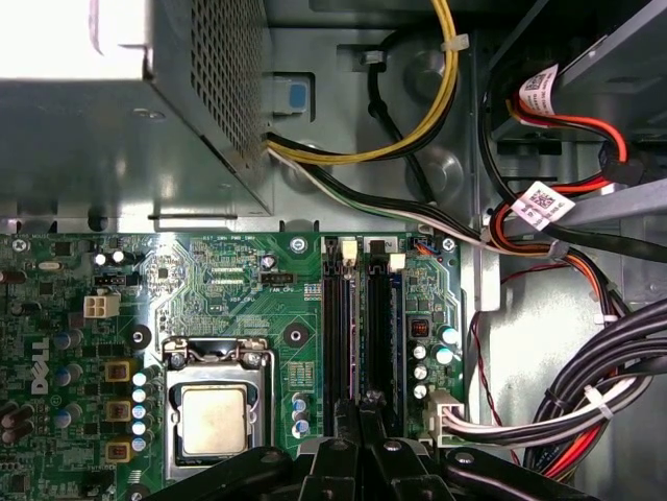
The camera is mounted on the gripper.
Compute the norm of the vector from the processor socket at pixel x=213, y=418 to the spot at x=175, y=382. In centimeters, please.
around 2.4 cm

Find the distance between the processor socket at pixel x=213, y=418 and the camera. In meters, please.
around 0.192 m

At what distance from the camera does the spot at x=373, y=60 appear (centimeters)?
around 21.5 cm

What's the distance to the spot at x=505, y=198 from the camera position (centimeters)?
around 14.5 cm

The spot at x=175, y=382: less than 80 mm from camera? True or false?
false

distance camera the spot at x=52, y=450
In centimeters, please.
around 19.4 cm

